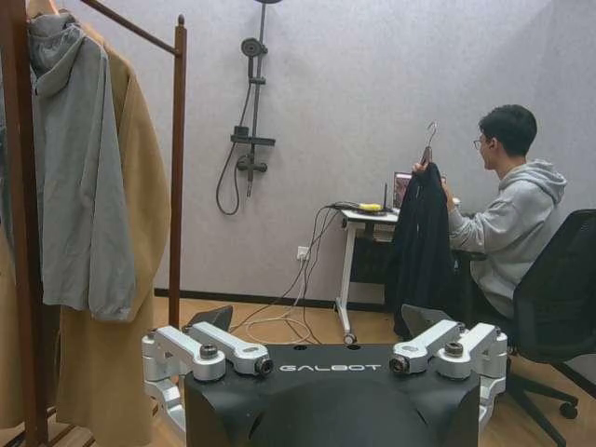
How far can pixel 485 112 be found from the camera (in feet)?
7.777

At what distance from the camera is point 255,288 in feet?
8.417

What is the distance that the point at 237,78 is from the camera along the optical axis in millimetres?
2307

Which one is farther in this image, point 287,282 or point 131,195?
point 287,282

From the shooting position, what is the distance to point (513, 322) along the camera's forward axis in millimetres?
1442

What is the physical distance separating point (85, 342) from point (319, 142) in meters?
1.795

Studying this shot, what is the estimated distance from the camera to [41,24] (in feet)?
2.659

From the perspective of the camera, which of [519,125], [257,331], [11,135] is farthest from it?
[257,331]

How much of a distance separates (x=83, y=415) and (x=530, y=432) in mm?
1683

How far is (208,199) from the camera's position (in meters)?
2.437

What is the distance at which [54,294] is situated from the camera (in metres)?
0.904

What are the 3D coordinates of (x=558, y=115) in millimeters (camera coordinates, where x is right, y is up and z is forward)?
(1548, 683, 2177)

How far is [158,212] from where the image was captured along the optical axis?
996 mm

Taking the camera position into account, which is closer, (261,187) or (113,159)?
(113,159)

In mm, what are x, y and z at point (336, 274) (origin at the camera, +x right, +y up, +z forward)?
(257, -315, 2558)

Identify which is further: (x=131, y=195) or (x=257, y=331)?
(x=257, y=331)

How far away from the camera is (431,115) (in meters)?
2.401

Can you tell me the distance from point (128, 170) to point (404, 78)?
199.6 cm

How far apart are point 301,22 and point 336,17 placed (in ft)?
0.732

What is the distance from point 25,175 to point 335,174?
1.840 meters

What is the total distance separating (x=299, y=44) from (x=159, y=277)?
177.5 centimetres

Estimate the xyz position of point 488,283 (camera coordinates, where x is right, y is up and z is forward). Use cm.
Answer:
(79.6, -23.0, 154.0)

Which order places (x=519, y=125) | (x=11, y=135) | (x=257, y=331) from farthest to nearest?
(x=257, y=331) > (x=519, y=125) > (x=11, y=135)
